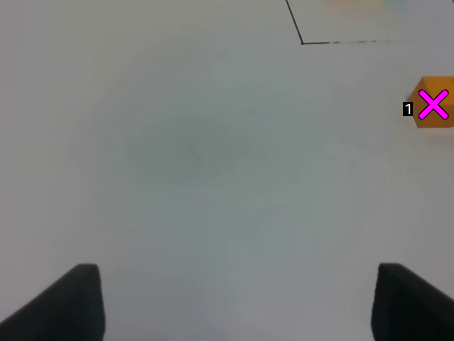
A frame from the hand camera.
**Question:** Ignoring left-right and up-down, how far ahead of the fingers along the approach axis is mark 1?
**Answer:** 32.2 centimetres

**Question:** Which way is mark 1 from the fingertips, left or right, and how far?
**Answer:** right by 20.0 centimetres

